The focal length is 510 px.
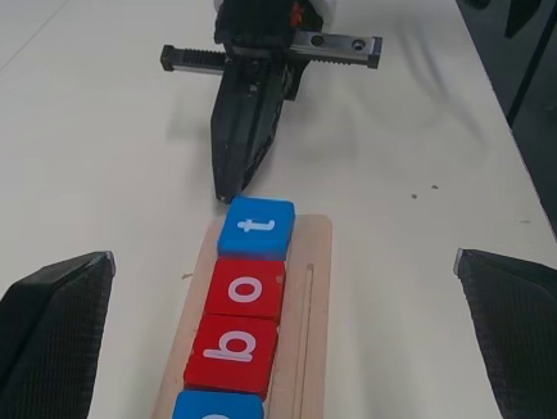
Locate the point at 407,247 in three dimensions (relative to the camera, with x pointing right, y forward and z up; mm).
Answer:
(58, 231, -18)

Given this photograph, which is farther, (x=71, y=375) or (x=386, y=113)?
(x=386, y=113)

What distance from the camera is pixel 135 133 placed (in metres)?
0.323

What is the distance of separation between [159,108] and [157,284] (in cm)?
16.1

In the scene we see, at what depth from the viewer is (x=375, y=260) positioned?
227 mm

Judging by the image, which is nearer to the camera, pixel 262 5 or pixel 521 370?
pixel 521 370

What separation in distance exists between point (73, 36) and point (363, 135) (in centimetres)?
32.1

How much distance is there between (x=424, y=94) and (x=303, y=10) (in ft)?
0.372

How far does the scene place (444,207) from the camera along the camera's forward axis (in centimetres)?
24.8

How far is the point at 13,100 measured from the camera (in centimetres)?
38.2

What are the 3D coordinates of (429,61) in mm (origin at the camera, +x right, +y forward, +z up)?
(104, 357, 103)

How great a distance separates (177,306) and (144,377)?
0.033 m

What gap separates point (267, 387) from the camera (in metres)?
0.146

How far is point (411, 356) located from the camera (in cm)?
19.1

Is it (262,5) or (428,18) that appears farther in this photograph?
(428,18)

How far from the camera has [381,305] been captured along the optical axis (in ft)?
0.684

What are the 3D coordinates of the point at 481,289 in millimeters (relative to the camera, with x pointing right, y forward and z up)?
(38, 95, -15)

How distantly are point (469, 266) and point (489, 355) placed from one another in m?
0.017

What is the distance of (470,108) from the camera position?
31.0cm

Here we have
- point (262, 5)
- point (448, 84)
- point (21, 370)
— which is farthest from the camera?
point (448, 84)

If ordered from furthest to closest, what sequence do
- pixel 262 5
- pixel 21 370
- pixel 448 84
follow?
pixel 448 84
pixel 262 5
pixel 21 370

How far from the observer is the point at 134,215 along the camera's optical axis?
0.261m

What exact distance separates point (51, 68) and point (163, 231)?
9.93 inches
